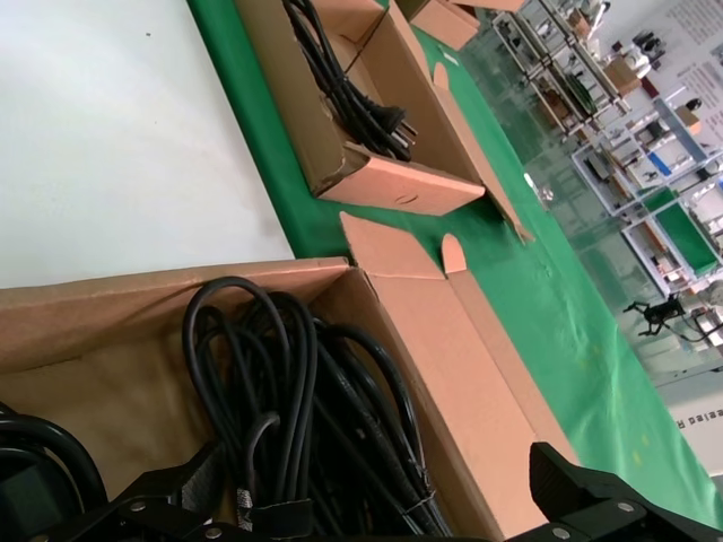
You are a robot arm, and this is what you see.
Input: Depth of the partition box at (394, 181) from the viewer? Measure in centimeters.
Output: Roughly 32.1cm
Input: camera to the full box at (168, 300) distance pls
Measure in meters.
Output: Roughly 0.165m
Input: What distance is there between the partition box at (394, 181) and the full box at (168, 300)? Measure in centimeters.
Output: Roughly 19.8cm
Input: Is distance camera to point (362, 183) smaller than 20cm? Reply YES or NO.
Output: NO
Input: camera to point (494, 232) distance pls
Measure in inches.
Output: Roughly 20.8in
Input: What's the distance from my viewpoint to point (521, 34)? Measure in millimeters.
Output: Roughly 4052mm
